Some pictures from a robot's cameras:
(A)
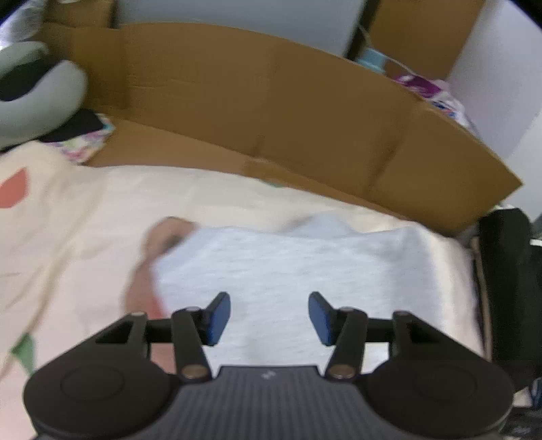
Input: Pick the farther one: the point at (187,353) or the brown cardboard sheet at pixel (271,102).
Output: The brown cardboard sheet at pixel (271,102)
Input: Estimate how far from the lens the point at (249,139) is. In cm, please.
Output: 41.3 cm
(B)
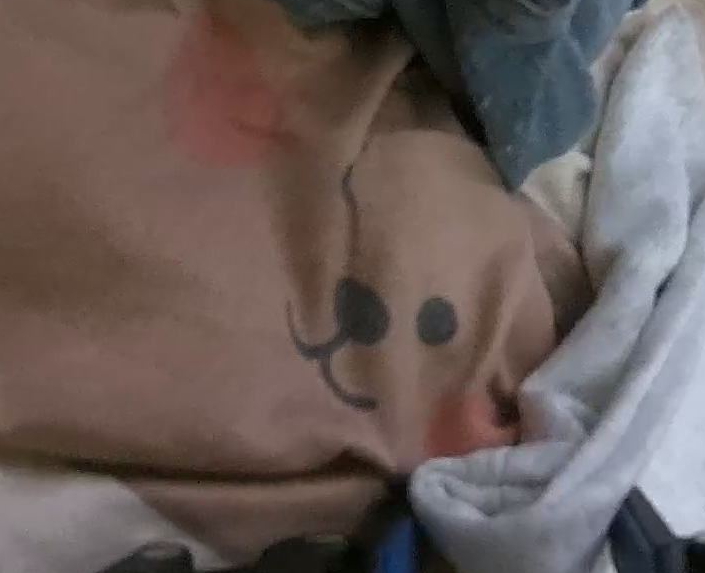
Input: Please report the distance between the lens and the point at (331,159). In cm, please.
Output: 14.7 cm
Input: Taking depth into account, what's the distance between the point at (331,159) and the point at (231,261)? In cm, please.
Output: 3.3 cm
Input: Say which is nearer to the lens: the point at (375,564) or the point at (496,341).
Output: The point at (375,564)
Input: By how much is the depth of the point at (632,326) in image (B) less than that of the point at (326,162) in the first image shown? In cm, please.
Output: 22.2 cm
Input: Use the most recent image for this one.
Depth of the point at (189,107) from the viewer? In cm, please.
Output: 12.6 cm
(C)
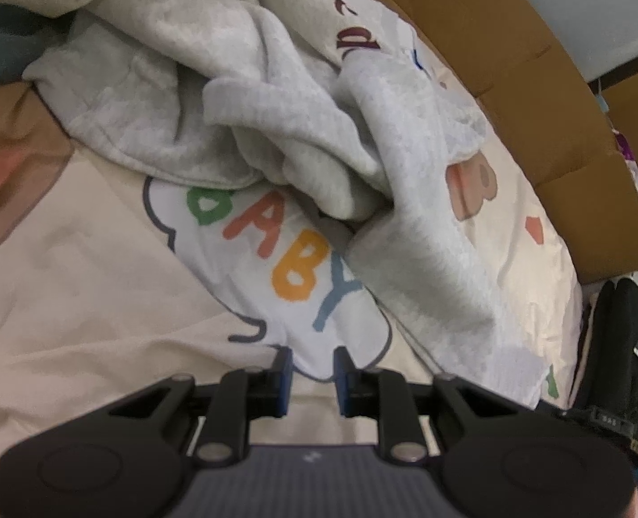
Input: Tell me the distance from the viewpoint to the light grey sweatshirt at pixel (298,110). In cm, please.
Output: 13.3 cm
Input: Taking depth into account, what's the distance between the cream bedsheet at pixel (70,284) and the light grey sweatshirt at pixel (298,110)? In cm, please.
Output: 13.0 cm
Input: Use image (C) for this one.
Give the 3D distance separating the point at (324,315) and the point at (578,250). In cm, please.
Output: 61.9 cm
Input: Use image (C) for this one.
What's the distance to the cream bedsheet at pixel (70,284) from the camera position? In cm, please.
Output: 11.8 cm
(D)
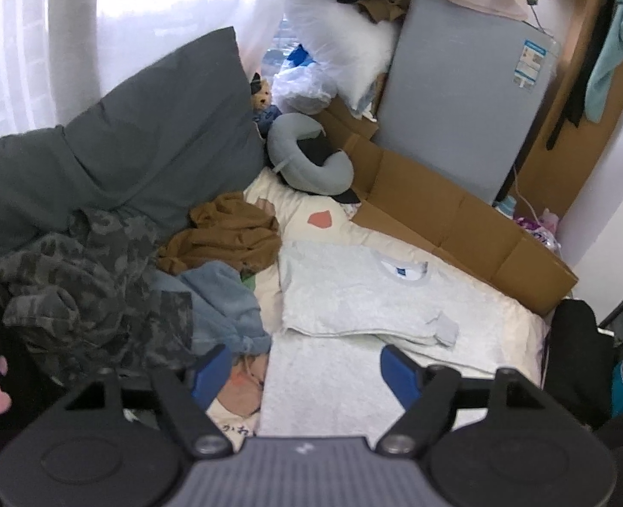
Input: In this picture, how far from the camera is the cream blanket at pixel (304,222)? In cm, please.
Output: 84.2 cm
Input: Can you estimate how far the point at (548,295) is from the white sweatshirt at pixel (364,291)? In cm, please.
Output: 61.6 cm
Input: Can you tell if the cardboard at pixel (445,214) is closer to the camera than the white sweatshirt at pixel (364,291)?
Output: No
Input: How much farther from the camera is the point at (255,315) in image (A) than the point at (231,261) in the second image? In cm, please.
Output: 11.1 cm
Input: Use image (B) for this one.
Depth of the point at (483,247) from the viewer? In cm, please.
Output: 17.5 cm
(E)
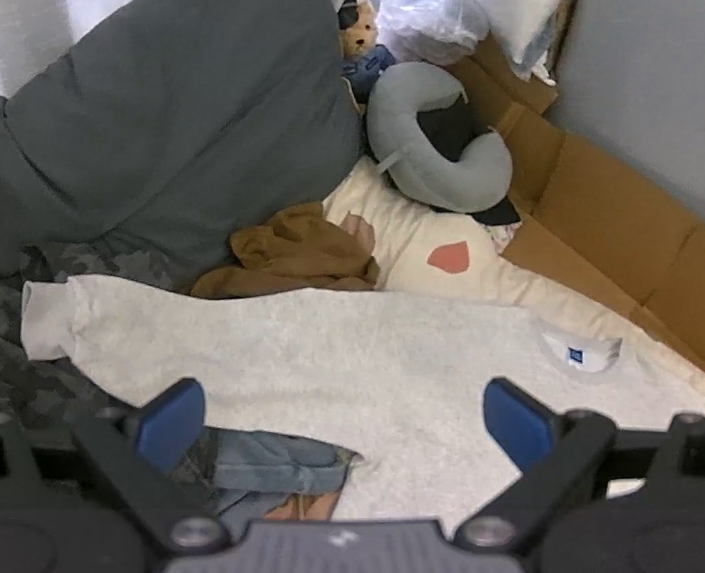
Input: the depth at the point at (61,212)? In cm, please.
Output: 49.3 cm
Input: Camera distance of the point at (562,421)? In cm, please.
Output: 10.1 cm
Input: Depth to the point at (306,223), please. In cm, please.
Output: 75.2 cm
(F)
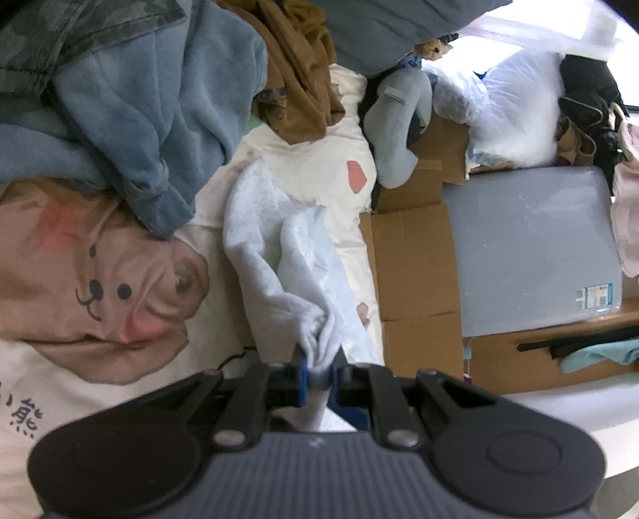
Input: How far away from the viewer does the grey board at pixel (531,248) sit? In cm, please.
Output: 65.7 cm
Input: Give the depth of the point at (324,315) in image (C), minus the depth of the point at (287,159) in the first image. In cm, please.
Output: -23.5 cm
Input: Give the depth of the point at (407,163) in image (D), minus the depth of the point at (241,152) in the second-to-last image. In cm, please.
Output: 28.1 cm
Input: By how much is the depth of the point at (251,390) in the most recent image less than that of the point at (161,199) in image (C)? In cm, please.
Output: 7.4 cm
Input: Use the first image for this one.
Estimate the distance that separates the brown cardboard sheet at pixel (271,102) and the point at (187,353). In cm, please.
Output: 37.7 cm
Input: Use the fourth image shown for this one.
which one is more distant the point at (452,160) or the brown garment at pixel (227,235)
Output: The point at (452,160)
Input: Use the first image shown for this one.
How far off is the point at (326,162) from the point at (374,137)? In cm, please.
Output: 9.6 cm
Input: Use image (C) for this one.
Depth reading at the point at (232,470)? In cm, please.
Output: 5.2 cm
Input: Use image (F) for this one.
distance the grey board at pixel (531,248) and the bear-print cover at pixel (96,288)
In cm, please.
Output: 89.8 cm
